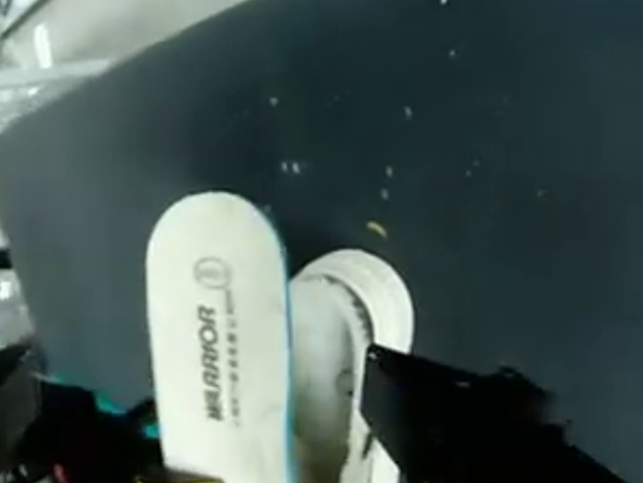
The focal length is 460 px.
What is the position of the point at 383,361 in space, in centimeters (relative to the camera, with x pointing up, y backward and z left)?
(-2.7, -10.4, -1.5)

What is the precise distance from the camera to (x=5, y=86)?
1107 mm

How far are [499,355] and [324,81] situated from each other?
0.636 feet

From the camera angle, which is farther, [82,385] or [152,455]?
[82,385]

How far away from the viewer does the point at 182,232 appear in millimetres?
174

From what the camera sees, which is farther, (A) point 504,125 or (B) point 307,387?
(B) point 307,387

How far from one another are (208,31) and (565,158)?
24.0 cm

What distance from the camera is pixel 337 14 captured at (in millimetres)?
242

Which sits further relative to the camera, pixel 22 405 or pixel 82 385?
pixel 82 385

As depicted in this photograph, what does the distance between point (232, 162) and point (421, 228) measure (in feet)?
0.457

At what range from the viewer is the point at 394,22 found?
22.9cm

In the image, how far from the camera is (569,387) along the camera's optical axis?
0.245m

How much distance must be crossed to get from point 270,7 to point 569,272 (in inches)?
9.21

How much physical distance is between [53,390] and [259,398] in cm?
16.7

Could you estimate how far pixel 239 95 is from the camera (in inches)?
11.62

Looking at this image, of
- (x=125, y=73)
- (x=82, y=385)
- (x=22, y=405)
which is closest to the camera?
(x=22, y=405)

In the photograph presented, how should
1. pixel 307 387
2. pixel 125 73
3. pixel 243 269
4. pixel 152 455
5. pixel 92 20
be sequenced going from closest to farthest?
pixel 243 269
pixel 152 455
pixel 307 387
pixel 125 73
pixel 92 20

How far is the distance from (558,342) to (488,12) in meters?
0.180

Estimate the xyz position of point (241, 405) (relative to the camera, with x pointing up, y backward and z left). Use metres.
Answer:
(-0.066, -0.176, 0.029)

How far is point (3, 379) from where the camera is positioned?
0.246 ft

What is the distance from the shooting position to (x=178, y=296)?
0.179 m

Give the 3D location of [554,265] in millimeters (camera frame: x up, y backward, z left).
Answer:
(-16, -231, -129)

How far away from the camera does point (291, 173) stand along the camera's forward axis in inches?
11.71
